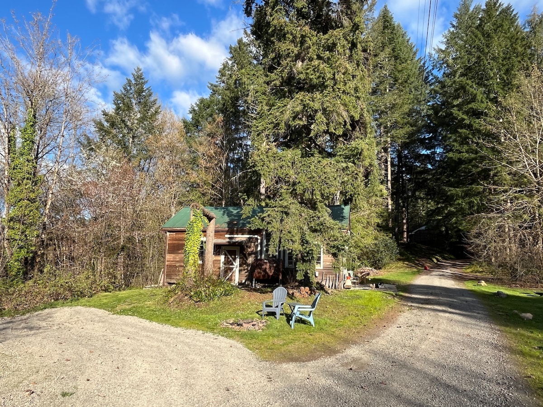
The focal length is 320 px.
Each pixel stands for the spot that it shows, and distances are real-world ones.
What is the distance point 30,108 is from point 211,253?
11382 millimetres

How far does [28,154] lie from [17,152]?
0.39 meters

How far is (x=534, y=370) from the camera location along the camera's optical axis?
16.8 ft

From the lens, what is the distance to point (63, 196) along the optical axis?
53.7ft

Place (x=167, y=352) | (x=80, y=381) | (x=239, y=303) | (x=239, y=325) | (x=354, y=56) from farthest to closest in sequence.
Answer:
1. (x=354, y=56)
2. (x=239, y=303)
3. (x=239, y=325)
4. (x=167, y=352)
5. (x=80, y=381)

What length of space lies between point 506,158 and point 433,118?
36.7 ft

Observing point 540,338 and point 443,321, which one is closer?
point 540,338

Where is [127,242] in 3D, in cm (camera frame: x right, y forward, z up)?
(-793, 1753, -216)

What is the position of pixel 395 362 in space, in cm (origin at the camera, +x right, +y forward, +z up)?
(218, 557, -280)

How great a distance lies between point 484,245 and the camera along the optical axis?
17.3 metres

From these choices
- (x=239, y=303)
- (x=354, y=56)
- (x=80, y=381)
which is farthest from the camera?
(x=354, y=56)

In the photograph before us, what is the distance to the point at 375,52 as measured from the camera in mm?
21438

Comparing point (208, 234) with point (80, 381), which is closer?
point (80, 381)

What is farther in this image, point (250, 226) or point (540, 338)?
point (250, 226)

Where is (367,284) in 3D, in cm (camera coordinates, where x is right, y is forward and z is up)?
(480, 1593, -405)

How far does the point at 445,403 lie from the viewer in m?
4.02

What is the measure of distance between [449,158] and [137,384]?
2632cm

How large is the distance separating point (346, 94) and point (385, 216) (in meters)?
18.6

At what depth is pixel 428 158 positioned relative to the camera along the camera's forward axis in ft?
106

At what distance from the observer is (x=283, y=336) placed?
721cm

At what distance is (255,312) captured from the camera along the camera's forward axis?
9.45 m

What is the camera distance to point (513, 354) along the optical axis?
19.6 ft

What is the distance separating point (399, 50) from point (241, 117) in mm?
15548
